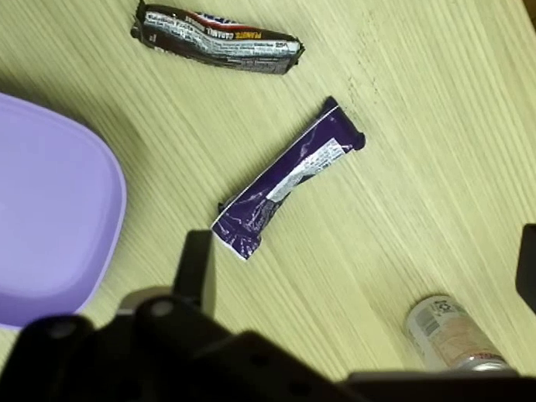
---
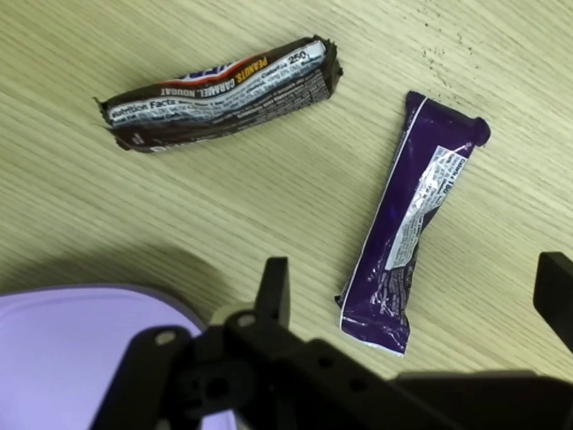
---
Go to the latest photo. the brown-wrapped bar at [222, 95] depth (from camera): 9 in
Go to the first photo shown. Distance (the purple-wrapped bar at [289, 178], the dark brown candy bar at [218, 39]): 5 in
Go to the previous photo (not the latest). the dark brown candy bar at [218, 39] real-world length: 5 in
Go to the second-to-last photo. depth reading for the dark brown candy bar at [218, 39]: 16 in
